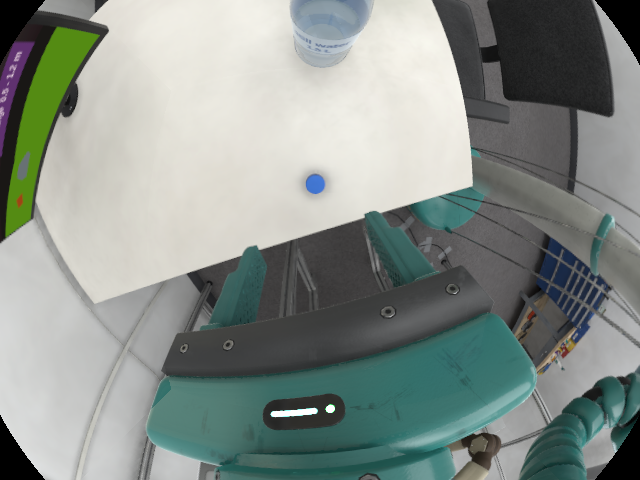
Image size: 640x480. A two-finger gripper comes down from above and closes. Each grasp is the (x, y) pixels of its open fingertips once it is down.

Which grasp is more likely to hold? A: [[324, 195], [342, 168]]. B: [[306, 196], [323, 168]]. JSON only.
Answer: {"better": "B", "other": "misses"}

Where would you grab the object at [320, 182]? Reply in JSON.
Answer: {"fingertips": [[300, 185], [330, 180]]}

